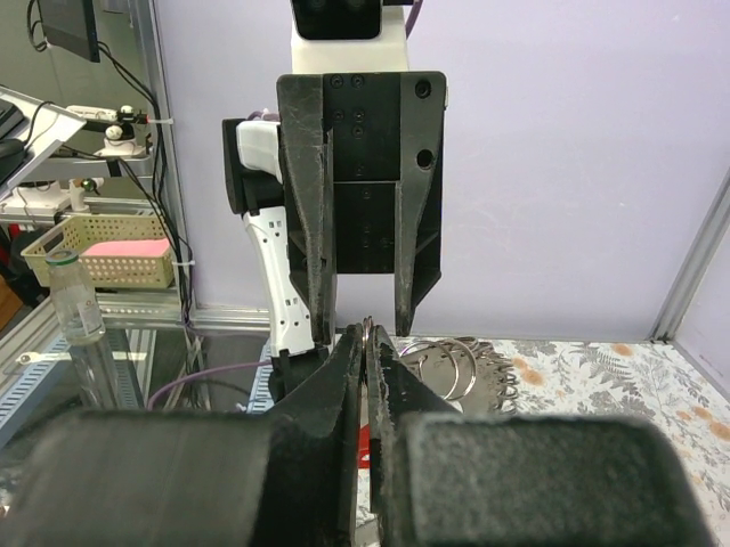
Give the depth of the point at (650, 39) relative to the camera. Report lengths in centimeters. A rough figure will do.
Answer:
Around 69 cm.
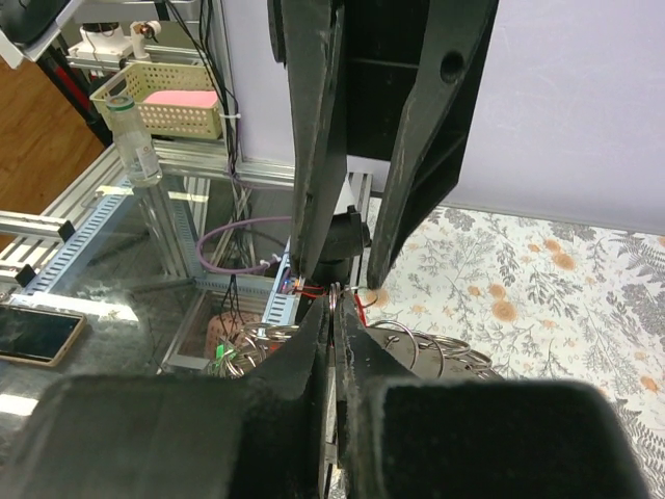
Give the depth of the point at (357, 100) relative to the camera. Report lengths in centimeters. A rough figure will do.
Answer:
Around 18 cm.
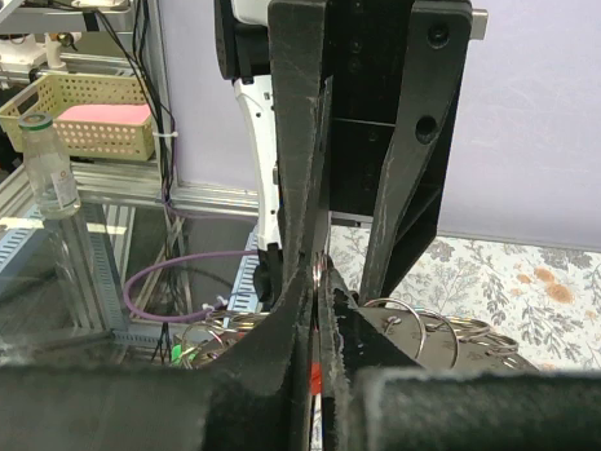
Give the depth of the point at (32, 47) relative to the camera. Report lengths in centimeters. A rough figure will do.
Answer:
Around 130 cm.
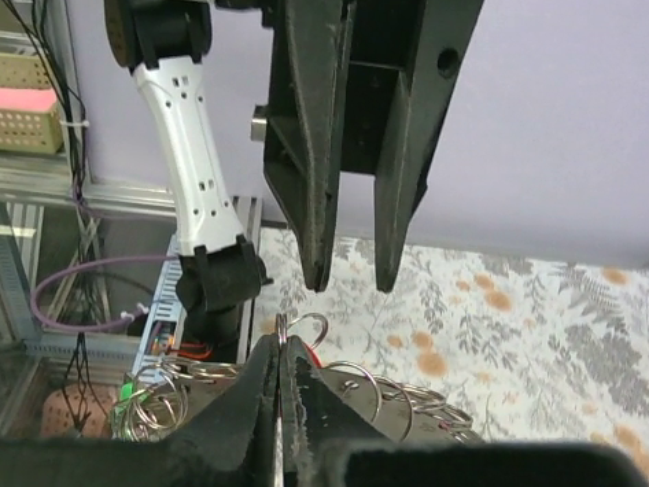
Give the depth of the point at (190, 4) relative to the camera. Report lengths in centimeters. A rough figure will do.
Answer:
Around 51 cm.
